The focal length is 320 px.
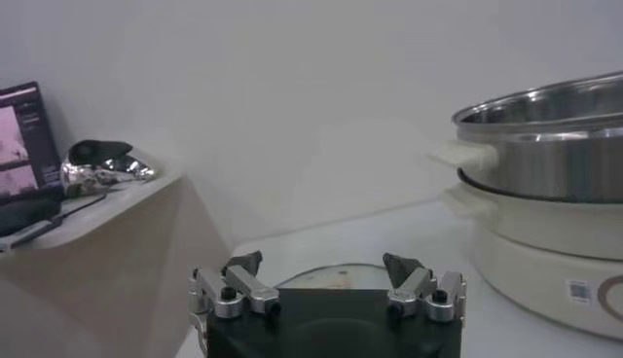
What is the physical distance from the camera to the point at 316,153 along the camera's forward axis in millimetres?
706

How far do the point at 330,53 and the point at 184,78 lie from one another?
1.033ft

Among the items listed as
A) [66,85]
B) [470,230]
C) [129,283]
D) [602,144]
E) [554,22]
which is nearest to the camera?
[602,144]

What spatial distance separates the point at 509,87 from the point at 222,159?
2.062 ft

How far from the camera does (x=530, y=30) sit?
0.63 metres

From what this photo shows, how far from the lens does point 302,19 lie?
64.0 cm

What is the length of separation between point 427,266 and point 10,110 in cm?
91.7

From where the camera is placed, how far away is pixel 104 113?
71.8cm

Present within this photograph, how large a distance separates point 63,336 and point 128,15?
2.882ft

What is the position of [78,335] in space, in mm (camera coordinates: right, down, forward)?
(-657, 424, 895)

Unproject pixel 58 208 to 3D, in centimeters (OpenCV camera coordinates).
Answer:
(-43.2, 4.2, 54.4)

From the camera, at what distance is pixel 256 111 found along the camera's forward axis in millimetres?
692

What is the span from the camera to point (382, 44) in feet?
2.11

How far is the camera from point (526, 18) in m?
0.62

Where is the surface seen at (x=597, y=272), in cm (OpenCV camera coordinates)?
(24.9, 7.7, 27.8)

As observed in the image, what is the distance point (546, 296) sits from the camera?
0.32 m

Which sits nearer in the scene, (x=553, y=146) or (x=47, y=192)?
(x=553, y=146)

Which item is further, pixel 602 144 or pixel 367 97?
pixel 367 97

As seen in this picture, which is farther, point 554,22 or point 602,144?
point 554,22

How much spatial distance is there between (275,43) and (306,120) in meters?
0.17

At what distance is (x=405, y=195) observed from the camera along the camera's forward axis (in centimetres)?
71.6

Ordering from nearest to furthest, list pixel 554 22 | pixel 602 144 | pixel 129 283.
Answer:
pixel 602 144 → pixel 554 22 → pixel 129 283

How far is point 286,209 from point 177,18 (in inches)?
18.21
